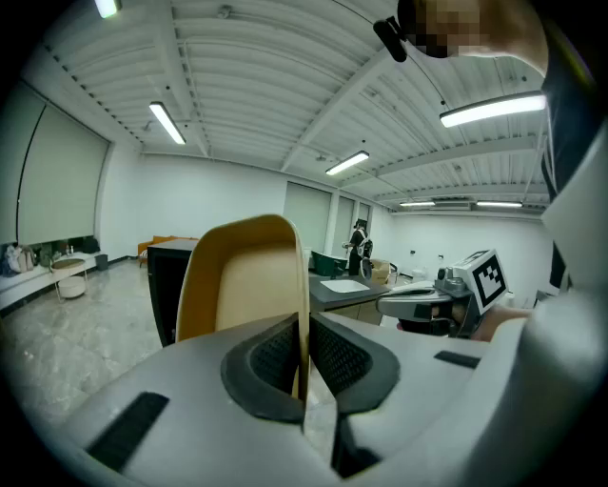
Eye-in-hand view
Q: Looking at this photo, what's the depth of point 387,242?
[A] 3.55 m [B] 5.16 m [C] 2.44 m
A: B
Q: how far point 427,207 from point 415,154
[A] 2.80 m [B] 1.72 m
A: A
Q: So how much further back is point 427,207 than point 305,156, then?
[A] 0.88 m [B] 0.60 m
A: A
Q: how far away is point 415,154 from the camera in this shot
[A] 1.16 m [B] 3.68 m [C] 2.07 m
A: C
